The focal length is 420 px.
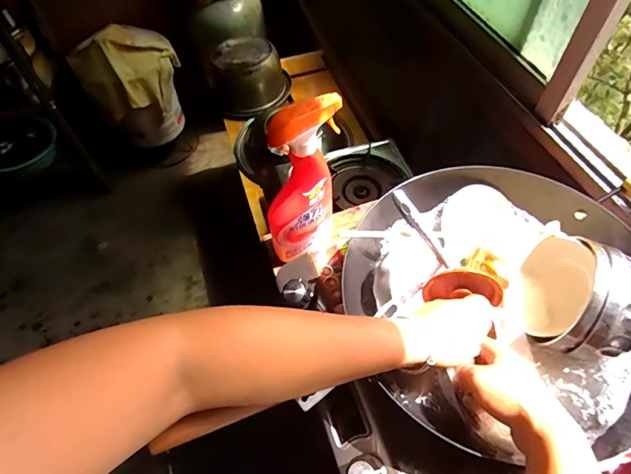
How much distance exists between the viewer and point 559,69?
2.186 ft

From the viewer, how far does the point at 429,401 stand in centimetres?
42.3

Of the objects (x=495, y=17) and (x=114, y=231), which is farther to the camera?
(x=114, y=231)

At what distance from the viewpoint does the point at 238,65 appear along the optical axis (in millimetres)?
1257

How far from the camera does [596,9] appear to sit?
0.58 m

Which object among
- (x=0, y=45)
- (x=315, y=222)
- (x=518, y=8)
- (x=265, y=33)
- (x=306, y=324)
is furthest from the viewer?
(x=265, y=33)

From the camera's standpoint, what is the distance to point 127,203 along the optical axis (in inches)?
67.85

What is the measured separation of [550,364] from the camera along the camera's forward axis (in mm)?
458

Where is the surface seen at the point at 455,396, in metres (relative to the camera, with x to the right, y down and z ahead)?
(0.136, 0.155, 0.412)

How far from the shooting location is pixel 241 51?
1.34 m

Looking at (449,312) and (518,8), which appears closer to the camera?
(449,312)

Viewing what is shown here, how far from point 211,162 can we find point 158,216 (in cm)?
32.7

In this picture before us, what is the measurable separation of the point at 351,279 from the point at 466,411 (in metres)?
0.18

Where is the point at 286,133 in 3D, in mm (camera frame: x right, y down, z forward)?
(-32, -114, 468)

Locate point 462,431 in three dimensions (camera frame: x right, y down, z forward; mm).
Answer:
(140, 186, 404)

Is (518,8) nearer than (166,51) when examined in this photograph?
Yes

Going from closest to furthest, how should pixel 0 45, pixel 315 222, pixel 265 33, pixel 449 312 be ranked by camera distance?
pixel 449 312, pixel 315 222, pixel 0 45, pixel 265 33

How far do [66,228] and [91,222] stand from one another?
94 millimetres

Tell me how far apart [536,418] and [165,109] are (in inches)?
64.39

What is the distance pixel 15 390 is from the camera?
21.2cm

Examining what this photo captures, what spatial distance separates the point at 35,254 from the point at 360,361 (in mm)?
1753

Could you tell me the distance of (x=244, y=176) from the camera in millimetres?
1181

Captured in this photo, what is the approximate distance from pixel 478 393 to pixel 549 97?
1.803 ft
